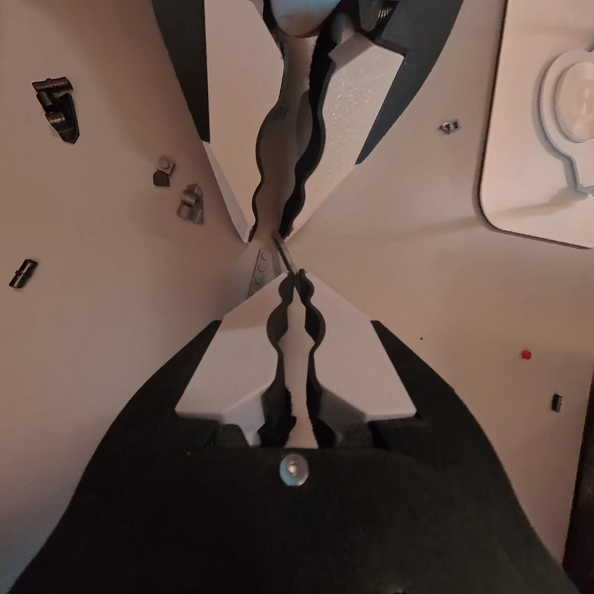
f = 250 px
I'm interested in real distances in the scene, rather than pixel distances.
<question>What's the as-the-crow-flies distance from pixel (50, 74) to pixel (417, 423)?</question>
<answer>23.0 centimeters</answer>
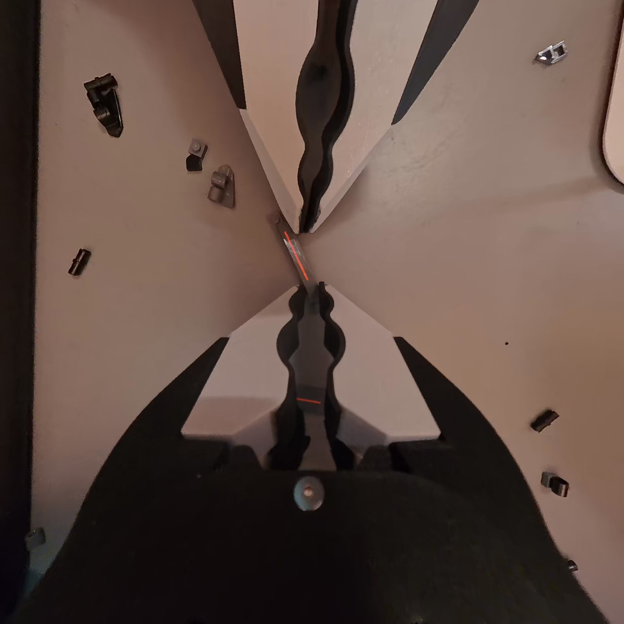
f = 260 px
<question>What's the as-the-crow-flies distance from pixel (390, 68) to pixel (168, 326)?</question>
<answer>16.3 centimeters</answer>
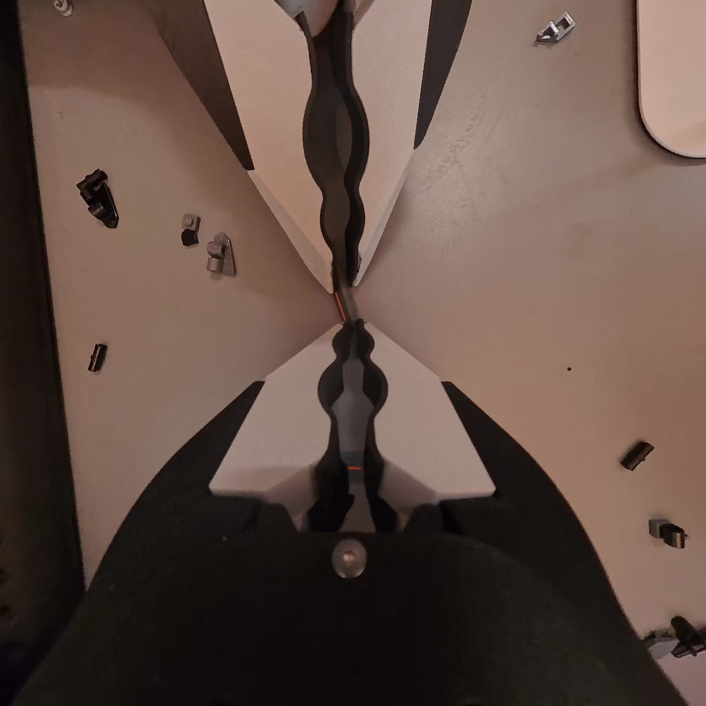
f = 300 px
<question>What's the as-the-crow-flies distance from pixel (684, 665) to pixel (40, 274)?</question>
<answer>40.9 centimeters</answer>
